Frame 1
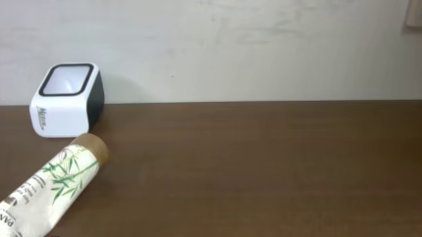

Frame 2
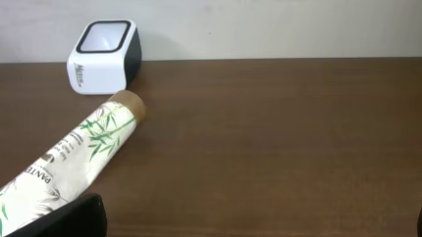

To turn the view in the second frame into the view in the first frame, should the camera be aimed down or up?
up

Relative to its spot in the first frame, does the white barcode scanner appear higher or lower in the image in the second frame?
higher

